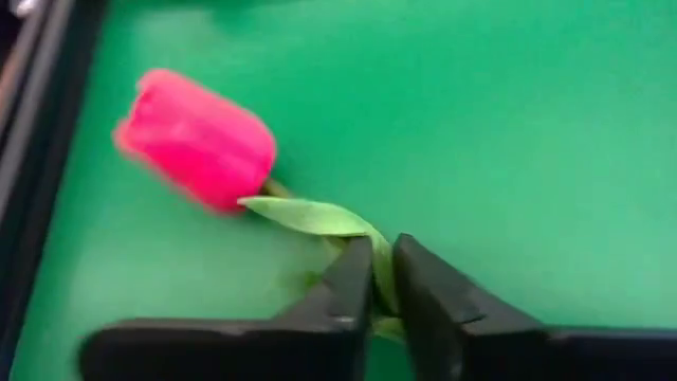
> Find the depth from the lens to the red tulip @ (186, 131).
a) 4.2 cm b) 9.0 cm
b)
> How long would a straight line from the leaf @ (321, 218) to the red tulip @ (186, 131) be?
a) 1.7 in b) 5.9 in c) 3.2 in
a)
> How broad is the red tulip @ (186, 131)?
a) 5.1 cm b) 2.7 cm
b)
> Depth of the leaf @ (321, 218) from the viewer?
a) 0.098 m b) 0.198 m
a)
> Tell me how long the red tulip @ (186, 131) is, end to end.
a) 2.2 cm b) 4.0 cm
b)
